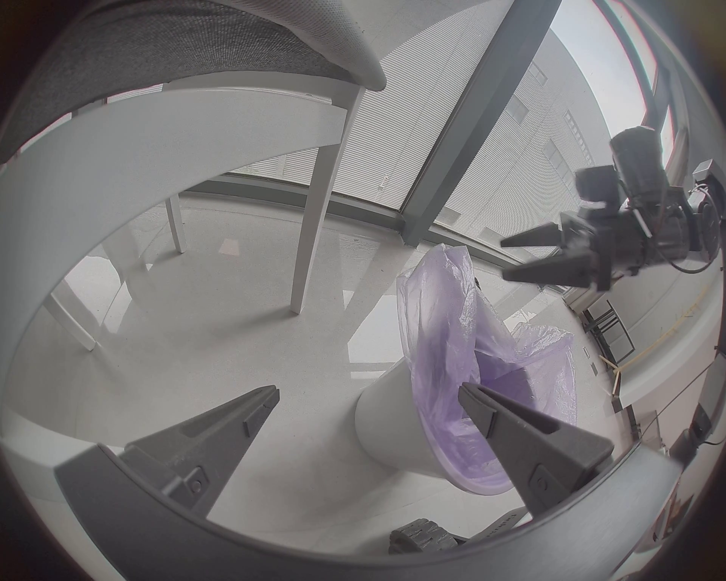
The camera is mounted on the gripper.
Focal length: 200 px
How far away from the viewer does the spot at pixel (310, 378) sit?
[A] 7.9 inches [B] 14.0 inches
[B]
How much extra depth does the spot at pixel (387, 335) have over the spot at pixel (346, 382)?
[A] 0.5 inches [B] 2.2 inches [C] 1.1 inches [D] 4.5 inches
[D]
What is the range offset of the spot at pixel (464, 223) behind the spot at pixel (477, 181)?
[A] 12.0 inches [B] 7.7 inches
[B]
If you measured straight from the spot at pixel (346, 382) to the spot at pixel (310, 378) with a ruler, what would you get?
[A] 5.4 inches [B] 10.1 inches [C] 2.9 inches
[C]
